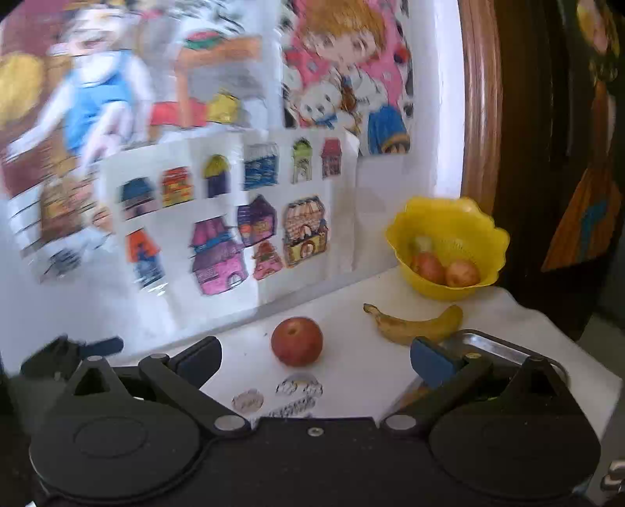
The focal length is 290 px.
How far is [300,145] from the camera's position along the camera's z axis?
1.269 ft

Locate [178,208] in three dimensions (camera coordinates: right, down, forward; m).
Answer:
(-0.175, -0.078, 0.339)

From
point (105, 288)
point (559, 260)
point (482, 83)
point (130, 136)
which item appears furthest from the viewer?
point (559, 260)

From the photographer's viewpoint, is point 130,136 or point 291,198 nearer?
point 130,136

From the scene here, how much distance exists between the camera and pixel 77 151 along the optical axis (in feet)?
0.782

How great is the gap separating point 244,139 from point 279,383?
0.321 m

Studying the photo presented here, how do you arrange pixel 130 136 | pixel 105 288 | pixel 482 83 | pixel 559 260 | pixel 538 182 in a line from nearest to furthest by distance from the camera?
1. pixel 130 136
2. pixel 105 288
3. pixel 482 83
4. pixel 538 182
5. pixel 559 260

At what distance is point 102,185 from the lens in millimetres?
274

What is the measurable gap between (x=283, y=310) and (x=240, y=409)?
0.191 meters

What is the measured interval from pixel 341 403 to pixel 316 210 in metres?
0.283

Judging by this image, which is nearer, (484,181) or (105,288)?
(105,288)

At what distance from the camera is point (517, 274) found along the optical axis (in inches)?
25.90

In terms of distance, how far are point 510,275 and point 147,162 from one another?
0.812 metres

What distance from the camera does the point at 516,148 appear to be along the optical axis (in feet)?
1.458

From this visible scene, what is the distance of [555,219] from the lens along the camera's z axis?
59.5 centimetres

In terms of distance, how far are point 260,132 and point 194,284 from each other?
0.229 metres

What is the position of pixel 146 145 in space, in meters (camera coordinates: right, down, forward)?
(-0.203, -0.149, 0.285)

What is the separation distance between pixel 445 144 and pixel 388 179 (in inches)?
6.30

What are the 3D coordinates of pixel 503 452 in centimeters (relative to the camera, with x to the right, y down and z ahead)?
(3.5, 3.4, 3.8)

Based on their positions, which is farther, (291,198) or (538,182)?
(538,182)

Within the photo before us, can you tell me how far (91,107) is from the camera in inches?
8.83

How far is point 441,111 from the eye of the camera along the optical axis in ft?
1.595

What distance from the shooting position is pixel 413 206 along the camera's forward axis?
1.743 feet
